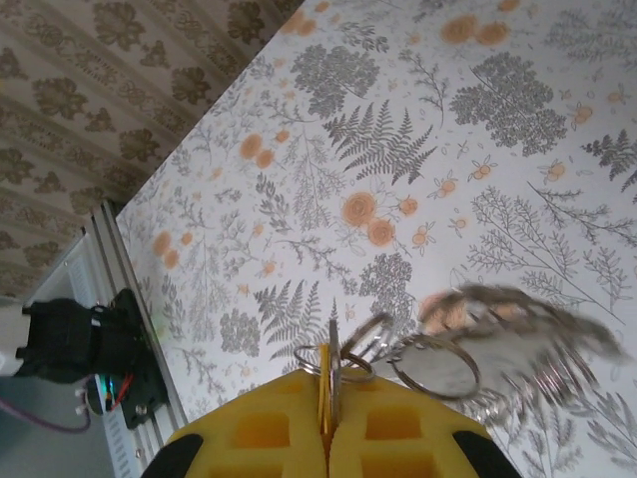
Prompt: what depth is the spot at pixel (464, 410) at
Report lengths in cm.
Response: 31.7 centimetres

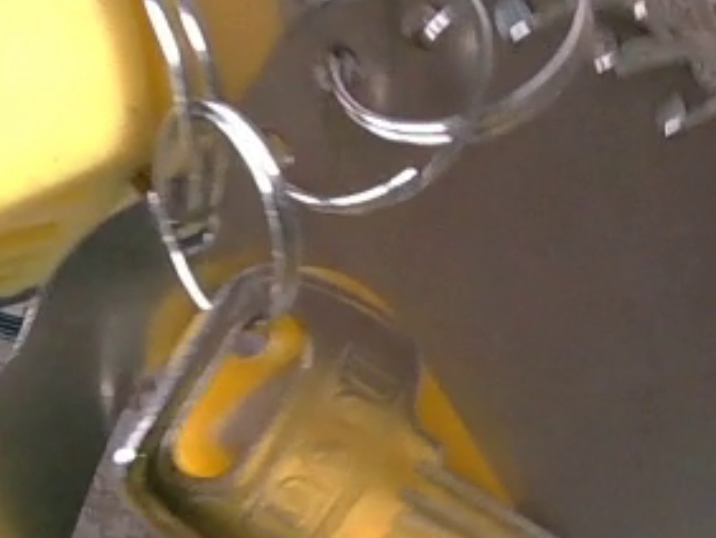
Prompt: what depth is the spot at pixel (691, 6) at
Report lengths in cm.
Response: 74.9 centimetres

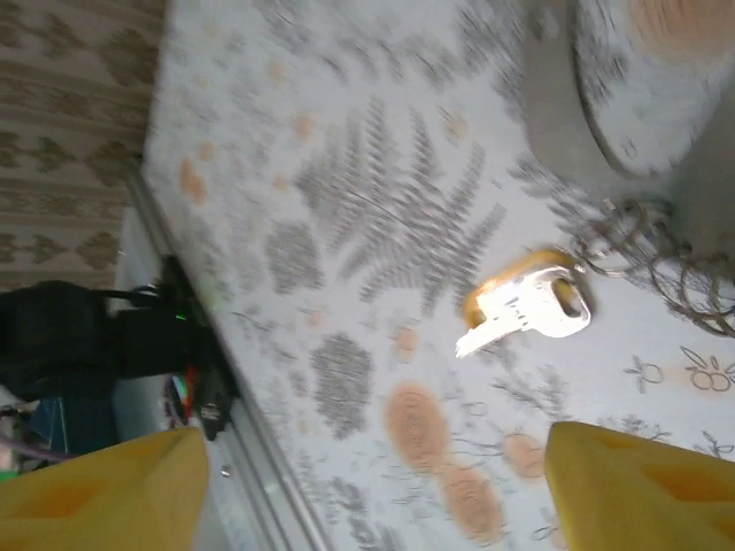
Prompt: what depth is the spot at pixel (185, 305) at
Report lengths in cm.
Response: 42.8 centimetres

